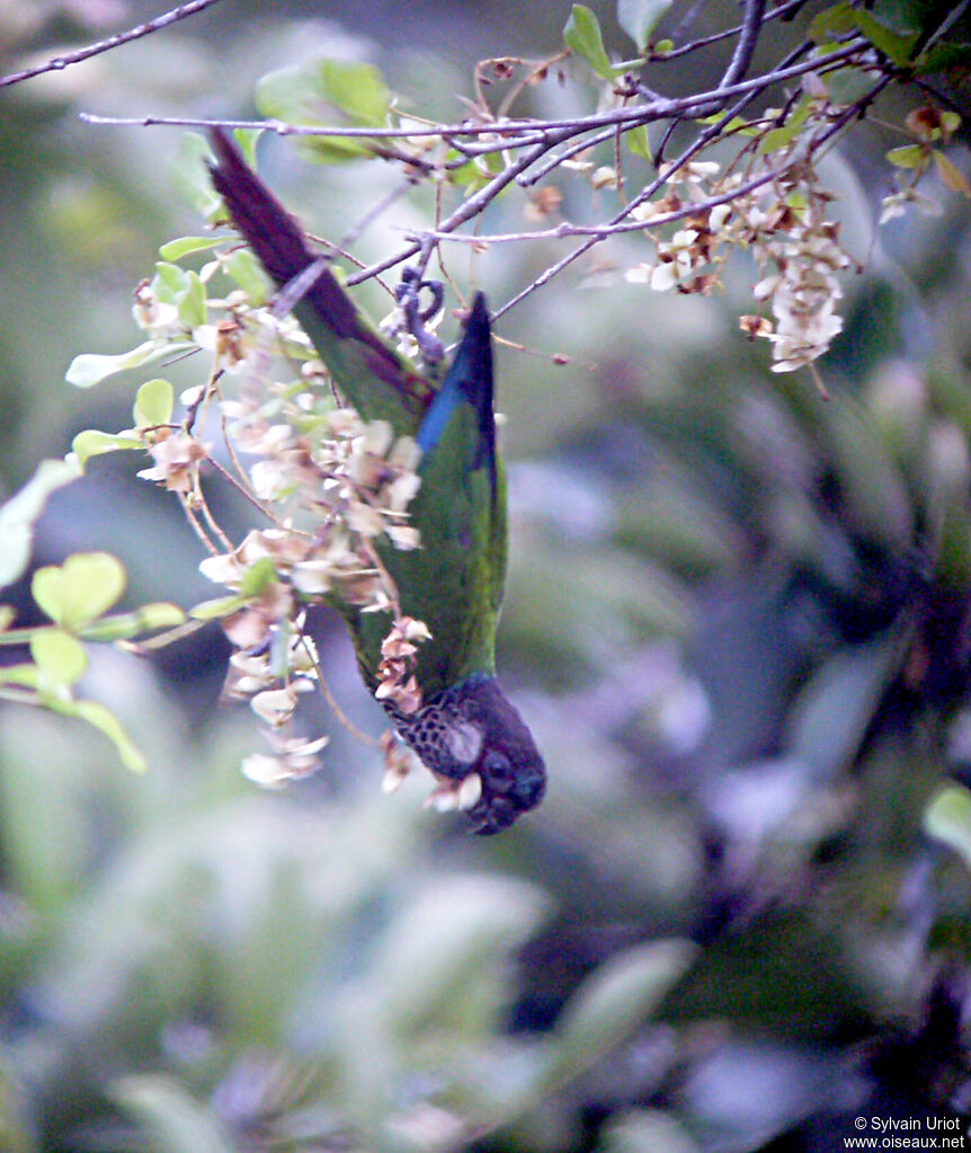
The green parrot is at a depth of 49.7 centimeters.
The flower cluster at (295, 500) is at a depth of 48.5 centimeters.
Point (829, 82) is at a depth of 50.6 centimeters.
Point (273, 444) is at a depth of 47.1 centimeters.
